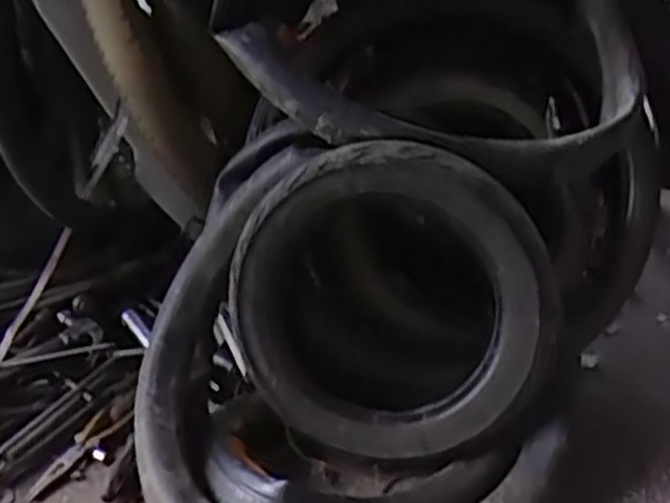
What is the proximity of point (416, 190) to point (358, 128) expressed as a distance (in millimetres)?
112

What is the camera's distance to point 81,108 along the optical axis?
4.214ft

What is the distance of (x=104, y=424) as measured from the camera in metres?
1.129

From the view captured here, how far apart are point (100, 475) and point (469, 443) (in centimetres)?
47.0

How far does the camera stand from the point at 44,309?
4.257 ft

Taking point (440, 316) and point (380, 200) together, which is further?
point (440, 316)

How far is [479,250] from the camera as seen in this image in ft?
3.050

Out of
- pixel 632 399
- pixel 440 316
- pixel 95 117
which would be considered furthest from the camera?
pixel 95 117

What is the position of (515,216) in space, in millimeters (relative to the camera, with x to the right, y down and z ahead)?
(203, -40, 904)

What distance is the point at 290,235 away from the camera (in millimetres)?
1012

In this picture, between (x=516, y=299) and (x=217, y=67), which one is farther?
(x=217, y=67)

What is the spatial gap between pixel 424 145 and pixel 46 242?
27.30 inches

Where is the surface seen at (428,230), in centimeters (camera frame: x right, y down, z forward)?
(10.9, -2.5, 94.7)

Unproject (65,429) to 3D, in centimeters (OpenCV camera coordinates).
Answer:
(-37.2, 24.5, 112.2)

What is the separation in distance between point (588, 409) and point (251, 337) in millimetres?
470

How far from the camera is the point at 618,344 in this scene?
1201 mm

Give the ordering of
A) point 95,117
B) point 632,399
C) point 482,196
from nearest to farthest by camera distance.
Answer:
point 482,196
point 632,399
point 95,117

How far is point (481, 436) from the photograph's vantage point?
945 millimetres

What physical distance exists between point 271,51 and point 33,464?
0.621 meters

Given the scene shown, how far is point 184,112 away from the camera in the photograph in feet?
3.758

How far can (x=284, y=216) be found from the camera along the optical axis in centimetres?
98.7

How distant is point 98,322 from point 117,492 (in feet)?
1.183

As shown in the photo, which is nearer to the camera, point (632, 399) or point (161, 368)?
point (161, 368)
